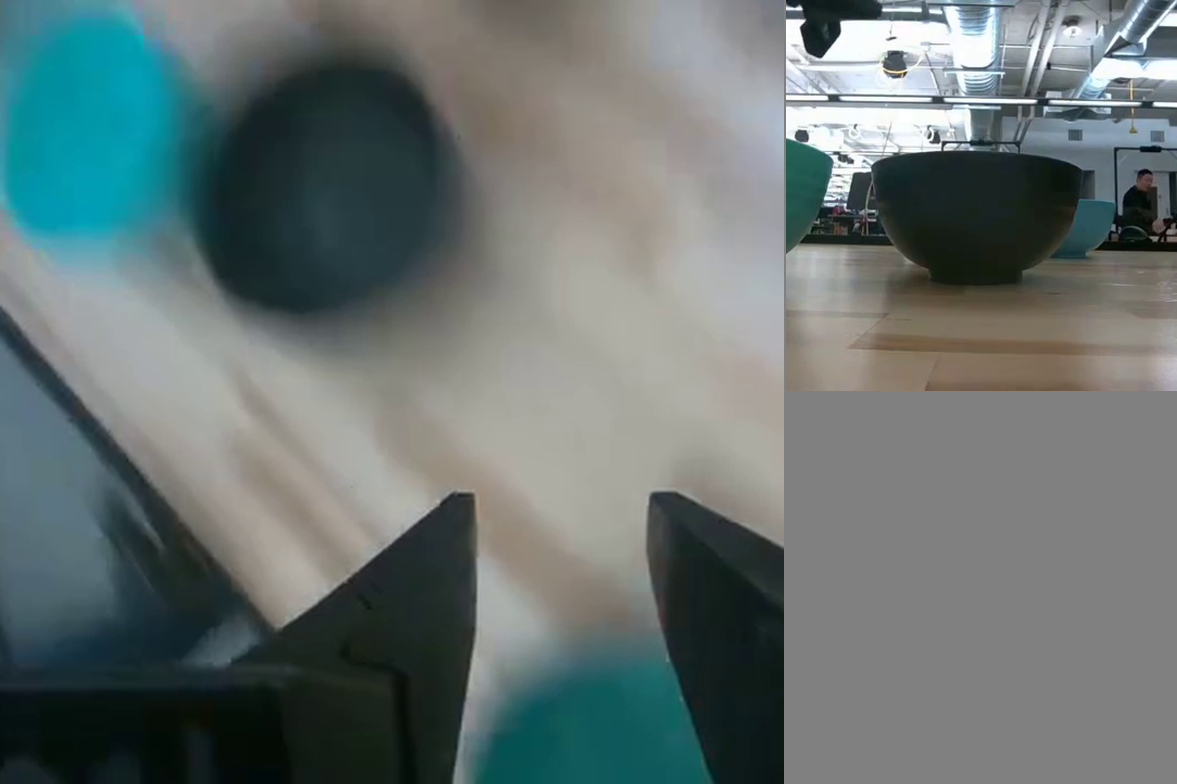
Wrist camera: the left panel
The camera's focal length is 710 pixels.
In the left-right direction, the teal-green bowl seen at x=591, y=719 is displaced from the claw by 0.041 metres to the right.
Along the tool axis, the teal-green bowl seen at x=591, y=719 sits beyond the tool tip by 0.195 metres.
